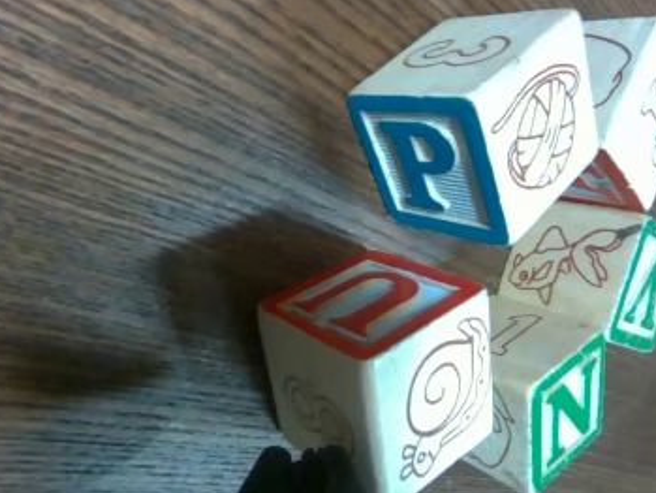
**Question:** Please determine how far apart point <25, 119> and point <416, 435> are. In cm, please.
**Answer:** roughly 7.3 cm

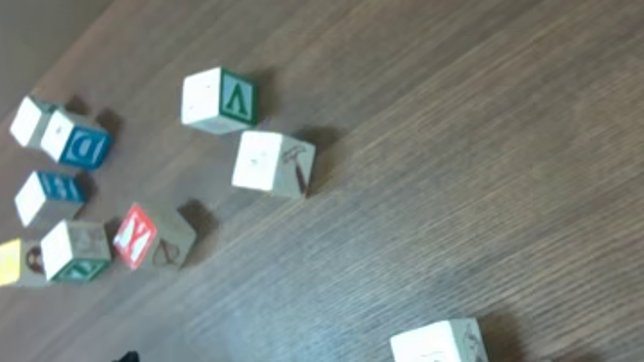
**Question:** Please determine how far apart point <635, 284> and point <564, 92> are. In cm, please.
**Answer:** roughly 8.8 cm

